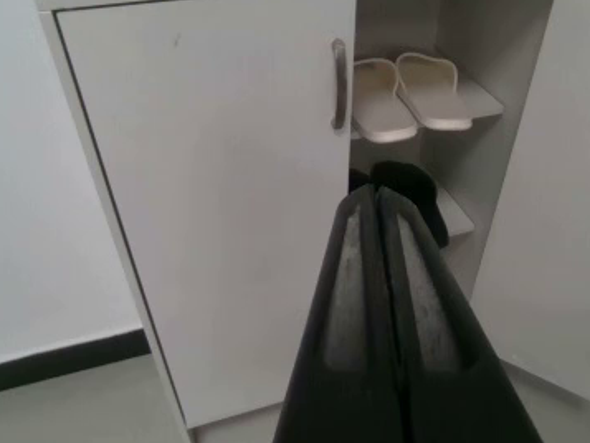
The black slippers at (409, 181) sits 84.7 centimeters from the camera.
The vector from the black slippers at (409, 181) to the surface at (218, 217) has a length of 38.8 centimeters.
As the crow flies, the surface at (344, 113) to the surface at (131, 45) is 20.1 centimeters.
The surface at (270, 260) sits 62.6 centimeters from the camera.
